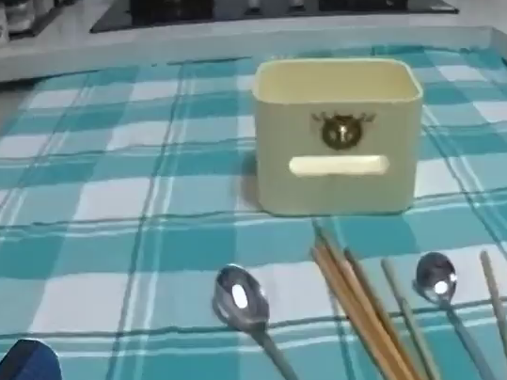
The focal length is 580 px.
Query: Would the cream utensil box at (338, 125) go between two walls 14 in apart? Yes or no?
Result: Yes.
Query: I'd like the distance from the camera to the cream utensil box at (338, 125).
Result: 21.0 in.
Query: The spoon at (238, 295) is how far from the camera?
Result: 17.6 in.
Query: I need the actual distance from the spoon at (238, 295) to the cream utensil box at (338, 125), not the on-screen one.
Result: 7.3 in.
